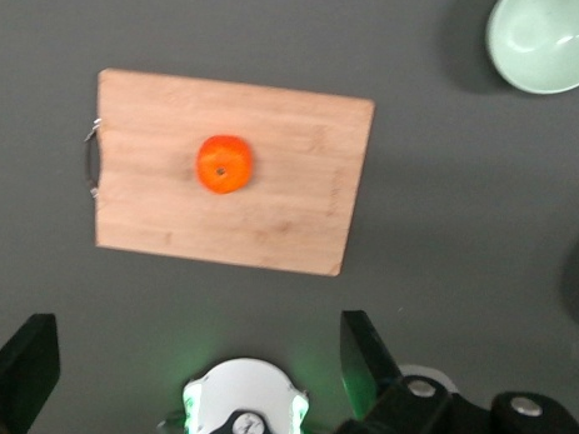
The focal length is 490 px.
To put the green bowl near (557, 29) at the image centre by turning the camera, should the camera turn left or right? Return JSON.
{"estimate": "right"}
To photograph it on a seamless paper sweep, which of the orange near (223, 155) or the wooden cutting board near (284, 223) would need the shorter sheet? Return JSON.
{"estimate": "the orange"}
If the green bowl near (557, 29) is the target, which direction of camera turn would worsen the aim, right or left? Return JSON.
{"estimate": "left"}
